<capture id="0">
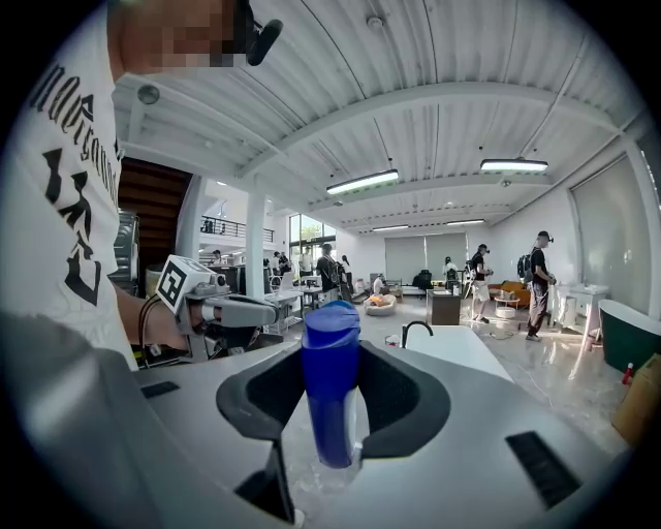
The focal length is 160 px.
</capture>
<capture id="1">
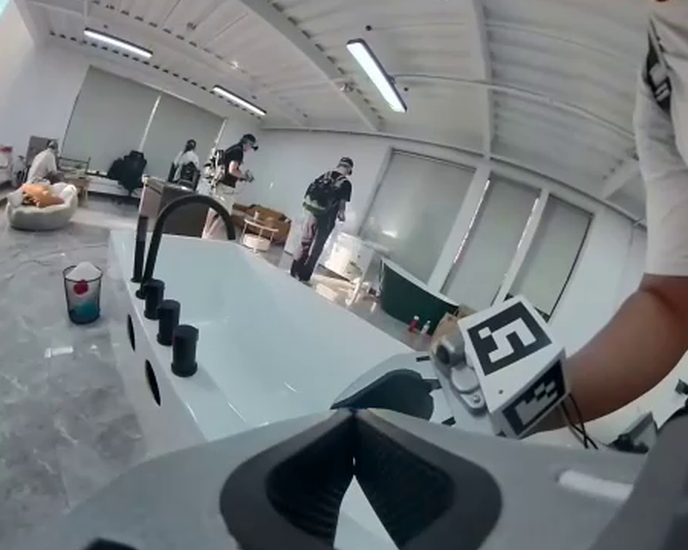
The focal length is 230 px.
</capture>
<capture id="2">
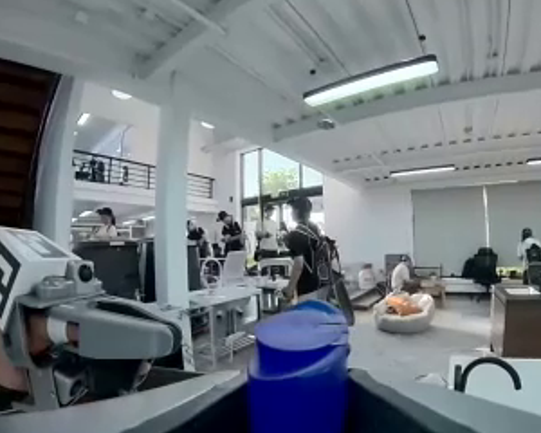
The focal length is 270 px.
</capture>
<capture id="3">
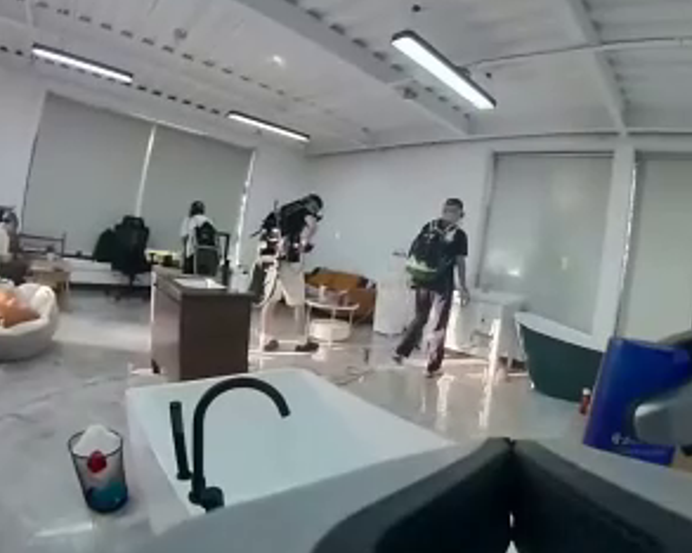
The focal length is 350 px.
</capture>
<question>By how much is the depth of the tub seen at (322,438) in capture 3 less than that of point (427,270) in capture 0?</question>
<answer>398 cm</answer>
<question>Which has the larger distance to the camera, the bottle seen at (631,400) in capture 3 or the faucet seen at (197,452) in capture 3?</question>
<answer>The faucet</answer>
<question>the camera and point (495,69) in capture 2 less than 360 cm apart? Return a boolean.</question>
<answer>True</answer>
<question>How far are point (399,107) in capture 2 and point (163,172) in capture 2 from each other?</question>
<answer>254 cm</answer>
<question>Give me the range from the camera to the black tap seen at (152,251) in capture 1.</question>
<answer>49 cm</answer>
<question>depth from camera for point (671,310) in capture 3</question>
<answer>243 cm</answer>
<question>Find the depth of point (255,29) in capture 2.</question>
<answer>202 cm</answer>
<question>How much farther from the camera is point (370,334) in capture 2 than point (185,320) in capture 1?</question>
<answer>225 cm</answer>
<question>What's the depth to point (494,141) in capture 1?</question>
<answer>279 cm</answer>
